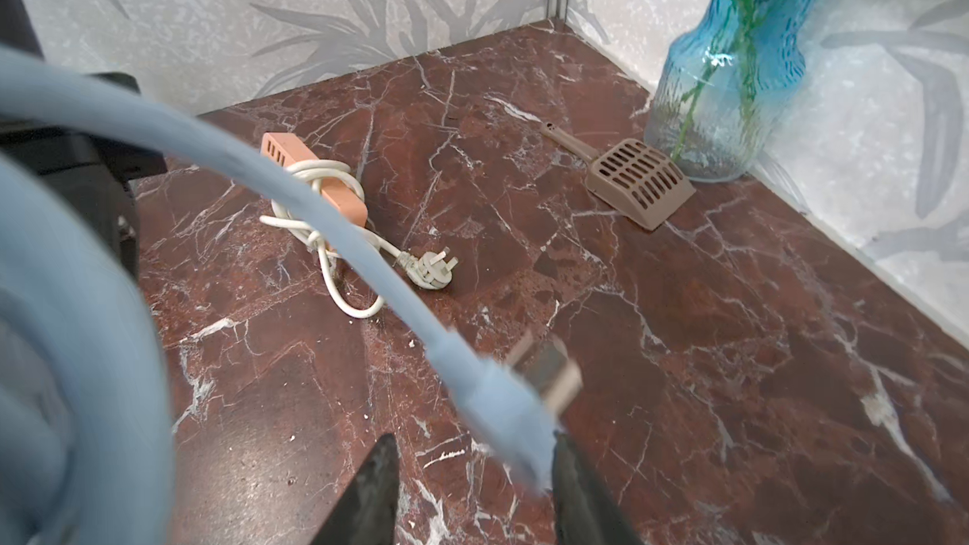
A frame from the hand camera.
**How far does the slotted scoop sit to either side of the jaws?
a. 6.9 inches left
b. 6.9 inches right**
b

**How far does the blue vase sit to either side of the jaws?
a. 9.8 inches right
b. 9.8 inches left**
a

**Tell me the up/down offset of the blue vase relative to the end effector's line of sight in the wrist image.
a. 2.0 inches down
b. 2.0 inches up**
b

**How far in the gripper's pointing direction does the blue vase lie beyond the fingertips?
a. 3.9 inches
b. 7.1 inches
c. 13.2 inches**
c

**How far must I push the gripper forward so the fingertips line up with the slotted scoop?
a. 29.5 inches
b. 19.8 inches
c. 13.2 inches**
c

